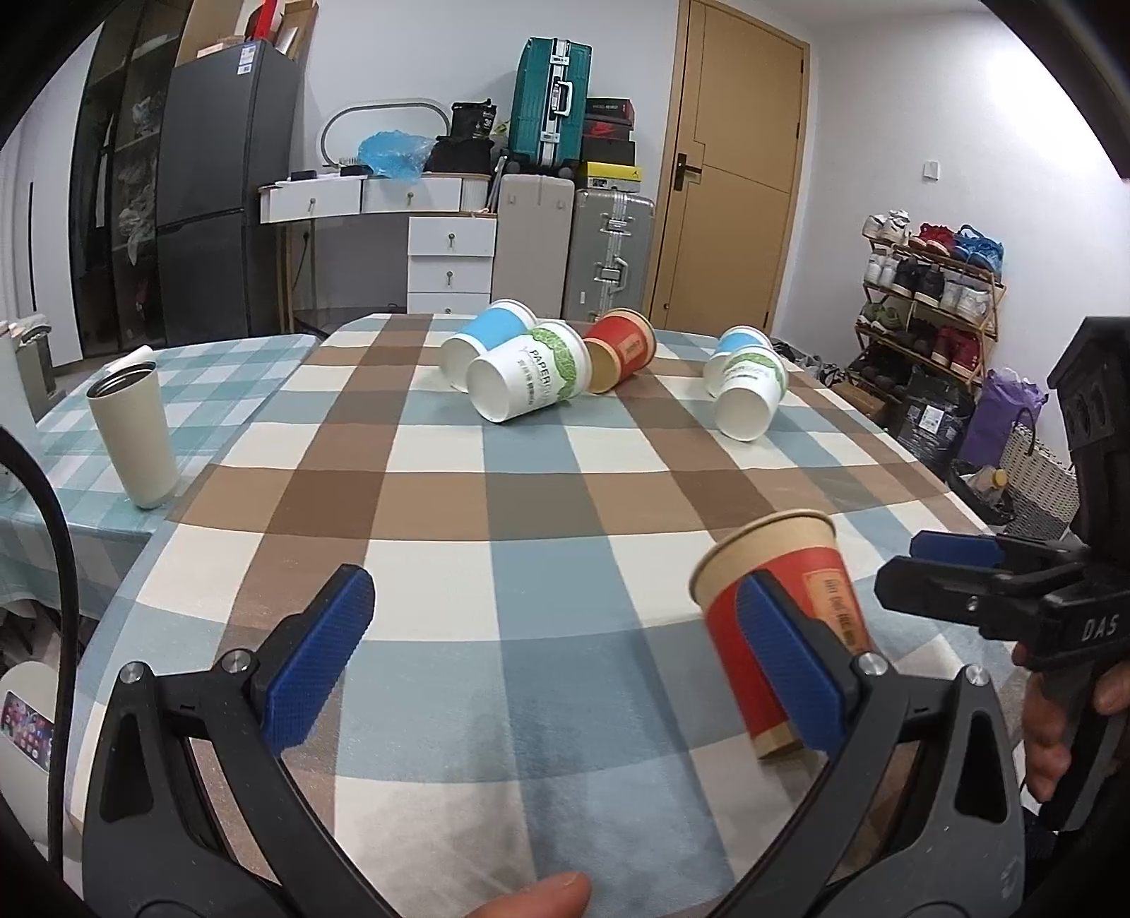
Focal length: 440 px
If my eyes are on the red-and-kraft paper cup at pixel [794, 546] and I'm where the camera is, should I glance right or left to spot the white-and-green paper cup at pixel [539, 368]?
Left
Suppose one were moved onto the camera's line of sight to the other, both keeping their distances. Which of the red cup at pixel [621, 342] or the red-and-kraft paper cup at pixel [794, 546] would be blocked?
The red cup
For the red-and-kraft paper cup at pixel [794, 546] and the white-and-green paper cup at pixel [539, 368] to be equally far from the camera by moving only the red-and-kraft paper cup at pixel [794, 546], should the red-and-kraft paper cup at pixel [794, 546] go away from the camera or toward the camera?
Away from the camera
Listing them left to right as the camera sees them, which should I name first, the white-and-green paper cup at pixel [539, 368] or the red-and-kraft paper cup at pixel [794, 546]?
The white-and-green paper cup
